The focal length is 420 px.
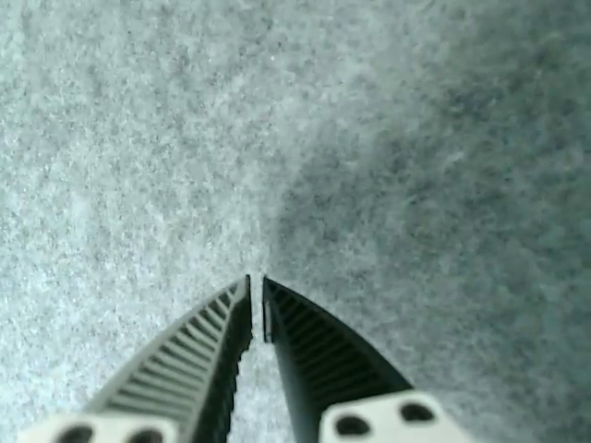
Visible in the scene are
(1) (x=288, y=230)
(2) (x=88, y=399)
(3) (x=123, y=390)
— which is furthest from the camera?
(2) (x=88, y=399)

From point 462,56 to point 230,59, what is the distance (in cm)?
6.0

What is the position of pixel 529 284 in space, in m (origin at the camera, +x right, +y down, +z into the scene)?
(0.056, 0.016, 0.096)

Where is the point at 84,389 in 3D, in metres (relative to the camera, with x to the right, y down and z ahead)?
(-0.079, 0.068, 0.166)

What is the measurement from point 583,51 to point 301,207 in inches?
2.78

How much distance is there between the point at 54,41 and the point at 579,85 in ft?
0.503

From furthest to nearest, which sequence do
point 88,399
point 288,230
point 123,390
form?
1. point 88,399
2. point 288,230
3. point 123,390

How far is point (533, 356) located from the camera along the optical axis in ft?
0.322

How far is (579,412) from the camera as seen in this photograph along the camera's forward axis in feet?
0.316

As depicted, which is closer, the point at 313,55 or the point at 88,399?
the point at 313,55

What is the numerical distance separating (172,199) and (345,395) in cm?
8.1

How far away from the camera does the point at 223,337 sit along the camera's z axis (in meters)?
0.097

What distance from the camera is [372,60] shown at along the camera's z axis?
0.102m

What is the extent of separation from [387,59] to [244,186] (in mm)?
51

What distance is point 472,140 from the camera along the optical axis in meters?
0.096

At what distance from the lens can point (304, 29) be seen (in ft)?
0.354

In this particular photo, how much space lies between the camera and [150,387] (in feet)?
0.272

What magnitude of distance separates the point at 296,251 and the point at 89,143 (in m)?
0.083

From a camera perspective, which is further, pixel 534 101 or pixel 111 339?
pixel 111 339

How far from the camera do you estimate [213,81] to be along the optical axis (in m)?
0.121

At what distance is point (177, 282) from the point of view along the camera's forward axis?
0.451 ft

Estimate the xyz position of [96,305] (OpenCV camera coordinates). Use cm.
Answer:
(-7.0, 3.3, 15.5)

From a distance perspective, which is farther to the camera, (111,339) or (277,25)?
(111,339)
